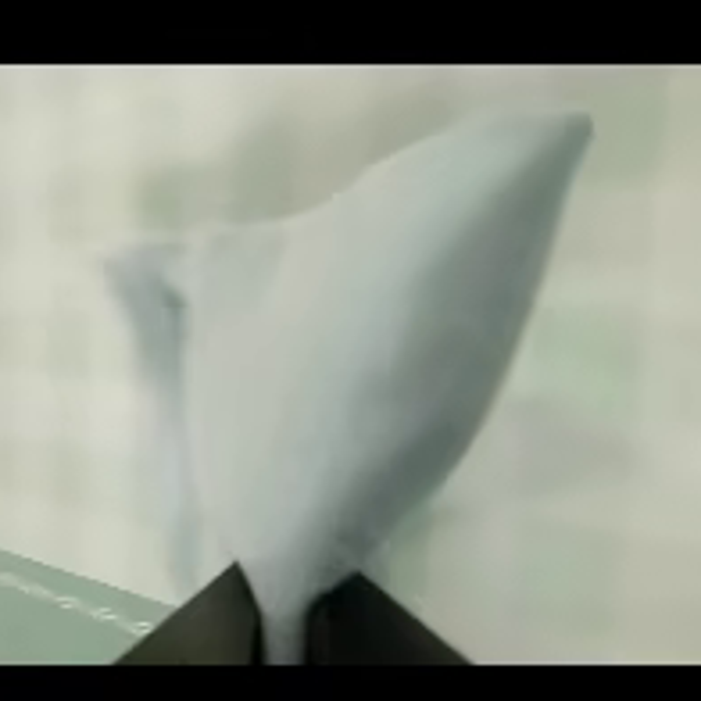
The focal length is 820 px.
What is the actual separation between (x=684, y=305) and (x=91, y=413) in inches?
11.74

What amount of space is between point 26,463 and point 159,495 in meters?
0.115

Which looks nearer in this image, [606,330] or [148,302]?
[606,330]

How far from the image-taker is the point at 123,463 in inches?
16.47

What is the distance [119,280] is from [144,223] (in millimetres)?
35

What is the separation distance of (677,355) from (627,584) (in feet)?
0.256

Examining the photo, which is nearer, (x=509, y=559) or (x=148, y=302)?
(x=509, y=559)

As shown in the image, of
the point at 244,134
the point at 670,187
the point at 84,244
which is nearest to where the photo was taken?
the point at 670,187

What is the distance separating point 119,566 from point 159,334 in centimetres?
12.7

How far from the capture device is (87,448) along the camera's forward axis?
17.11 inches

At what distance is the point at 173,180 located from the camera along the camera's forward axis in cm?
38.2

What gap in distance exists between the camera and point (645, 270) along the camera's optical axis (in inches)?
10.54

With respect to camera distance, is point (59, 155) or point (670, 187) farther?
point (59, 155)

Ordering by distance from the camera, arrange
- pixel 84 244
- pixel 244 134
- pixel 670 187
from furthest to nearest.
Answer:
1. pixel 84 244
2. pixel 244 134
3. pixel 670 187

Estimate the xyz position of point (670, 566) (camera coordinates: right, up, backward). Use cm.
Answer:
(10.3, -7.0, -27.1)

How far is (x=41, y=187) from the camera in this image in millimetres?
444

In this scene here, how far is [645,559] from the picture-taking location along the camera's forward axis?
275mm

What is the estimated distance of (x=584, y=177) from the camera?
28.2 centimetres

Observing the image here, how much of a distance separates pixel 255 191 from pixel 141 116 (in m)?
0.088

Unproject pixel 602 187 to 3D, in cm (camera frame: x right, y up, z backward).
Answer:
(7.9, 5.1, -27.4)

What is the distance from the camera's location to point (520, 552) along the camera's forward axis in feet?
0.979

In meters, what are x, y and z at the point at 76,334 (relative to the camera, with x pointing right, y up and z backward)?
(-0.147, 0.009, -0.435)

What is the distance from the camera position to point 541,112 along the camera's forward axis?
0.292m
